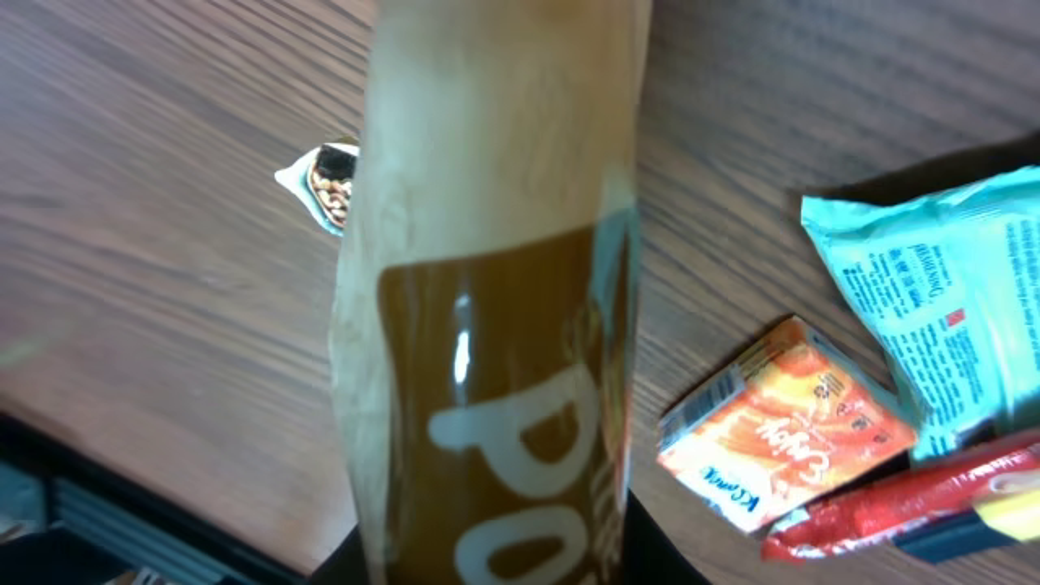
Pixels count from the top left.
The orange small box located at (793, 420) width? 75 mm
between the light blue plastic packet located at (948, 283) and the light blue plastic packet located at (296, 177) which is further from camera The light blue plastic packet located at (296, 177)
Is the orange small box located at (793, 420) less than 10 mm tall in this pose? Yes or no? No
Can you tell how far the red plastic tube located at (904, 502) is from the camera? 195 mm
